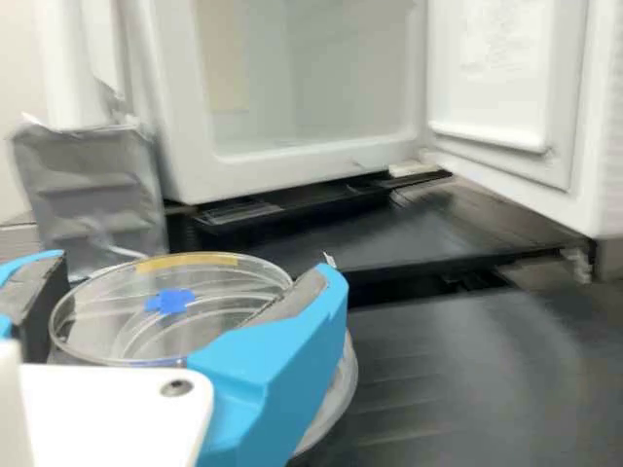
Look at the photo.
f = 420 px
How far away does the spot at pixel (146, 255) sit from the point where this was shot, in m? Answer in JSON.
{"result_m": 0.34}

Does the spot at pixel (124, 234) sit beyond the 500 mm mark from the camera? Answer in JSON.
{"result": false}

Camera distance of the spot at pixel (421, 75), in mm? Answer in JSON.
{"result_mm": 509}

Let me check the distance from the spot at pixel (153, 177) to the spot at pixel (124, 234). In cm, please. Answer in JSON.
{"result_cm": 5}

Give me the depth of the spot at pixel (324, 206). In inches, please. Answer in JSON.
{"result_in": 16}

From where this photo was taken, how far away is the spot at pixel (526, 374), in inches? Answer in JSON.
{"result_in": 7}

